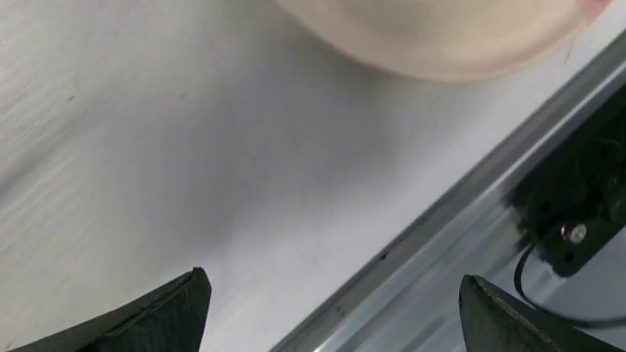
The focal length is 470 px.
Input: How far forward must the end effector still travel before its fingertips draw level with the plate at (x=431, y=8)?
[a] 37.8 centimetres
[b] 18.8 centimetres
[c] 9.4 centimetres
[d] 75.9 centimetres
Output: c
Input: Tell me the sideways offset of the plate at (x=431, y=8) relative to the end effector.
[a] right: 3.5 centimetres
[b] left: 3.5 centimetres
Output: a
